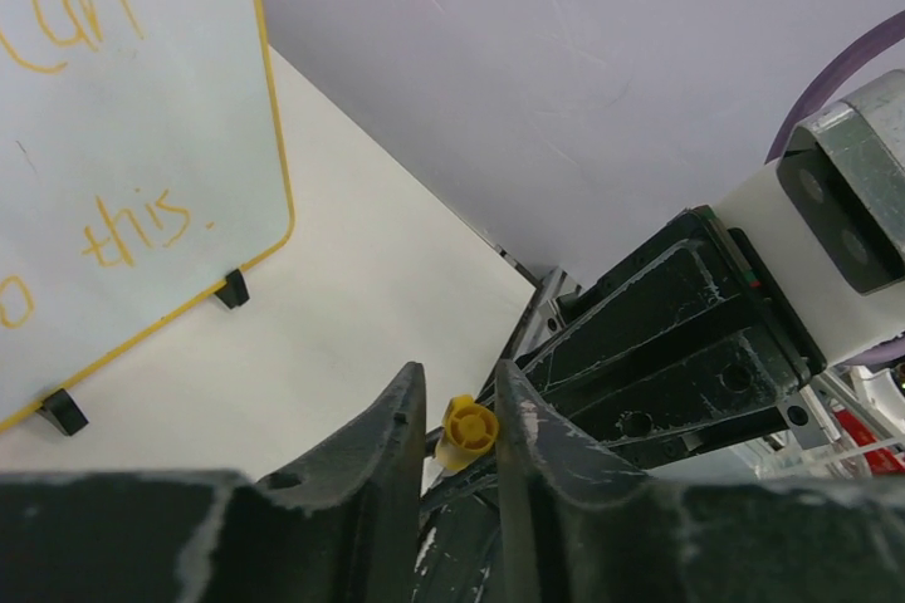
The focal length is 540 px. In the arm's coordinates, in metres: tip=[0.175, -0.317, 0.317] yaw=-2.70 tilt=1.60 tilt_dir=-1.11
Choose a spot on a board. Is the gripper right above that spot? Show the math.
Board: pixel (107, 187)
Spot straight below the gripper: below the image
Gap right in the image ≈ -0.142 m
Gap up in the image ≈ 0.190 m
Image right, in the arm's axes = (cos(yaw), sin(yaw)) = (cos(-2.70), sin(-2.70)) = (-0.904, -0.427)
Image up, in the arm's axes = (-sin(yaw), cos(yaw)) = (0.427, -0.904)
Move = gap right × image right + gap up × image up = -0.142 × (-0.904, -0.427) + 0.190 × (0.427, -0.904) = (0.209, -0.111) m
New position = tip + move = (0.175, -0.317) + (0.209, -0.111) = (0.384, -0.428) m
Distance to move = √(0.209² + (-0.111)²) = 0.237 m
Lined up (within 0.02 m)? 0.237 ≥ 0.02, so no
